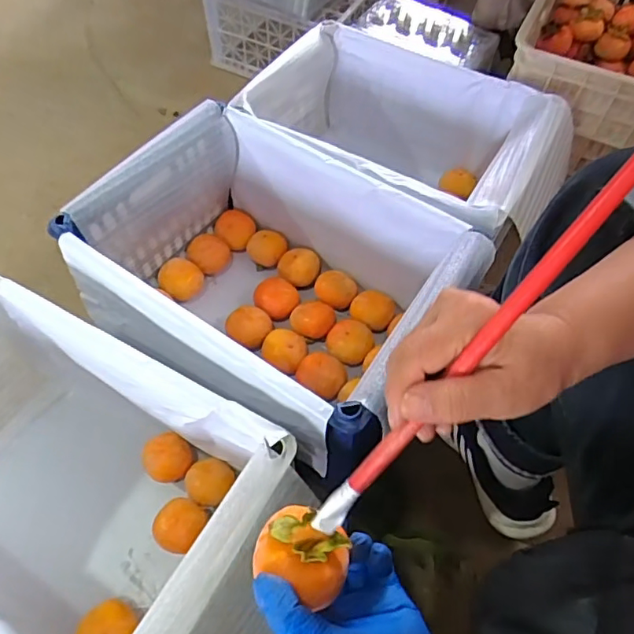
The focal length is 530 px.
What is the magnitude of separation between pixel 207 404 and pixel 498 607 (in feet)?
1.02

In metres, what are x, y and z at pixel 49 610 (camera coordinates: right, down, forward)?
(-0.302, 0.331, 0.606)

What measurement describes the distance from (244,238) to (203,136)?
0.626ft

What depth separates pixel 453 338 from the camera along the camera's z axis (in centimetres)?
26.8

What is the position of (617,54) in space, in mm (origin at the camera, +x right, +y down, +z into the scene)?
(552, -482, 979)

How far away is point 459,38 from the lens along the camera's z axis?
1065mm

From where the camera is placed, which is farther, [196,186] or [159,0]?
[159,0]

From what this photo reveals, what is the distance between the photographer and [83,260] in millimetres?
613

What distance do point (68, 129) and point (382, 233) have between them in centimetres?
75.5

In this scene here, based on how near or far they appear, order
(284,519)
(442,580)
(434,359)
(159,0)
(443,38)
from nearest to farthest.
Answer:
(434,359), (284,519), (442,580), (443,38), (159,0)

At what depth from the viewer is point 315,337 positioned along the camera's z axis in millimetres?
788

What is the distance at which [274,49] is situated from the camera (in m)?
1.14

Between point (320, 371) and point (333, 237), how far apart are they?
203 mm

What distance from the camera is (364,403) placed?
1.669 ft

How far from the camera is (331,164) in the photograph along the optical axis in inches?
27.30

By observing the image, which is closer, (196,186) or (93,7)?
(196,186)

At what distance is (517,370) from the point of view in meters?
0.27

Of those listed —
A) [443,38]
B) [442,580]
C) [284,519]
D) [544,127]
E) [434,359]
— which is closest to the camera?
[434,359]

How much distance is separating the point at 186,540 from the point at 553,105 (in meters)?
0.77

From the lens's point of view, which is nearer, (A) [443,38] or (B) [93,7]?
(A) [443,38]

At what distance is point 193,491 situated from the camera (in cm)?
65.2

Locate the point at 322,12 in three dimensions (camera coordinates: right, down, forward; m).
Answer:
(0.012, -0.616, 1.079)

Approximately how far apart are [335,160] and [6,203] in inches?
26.85
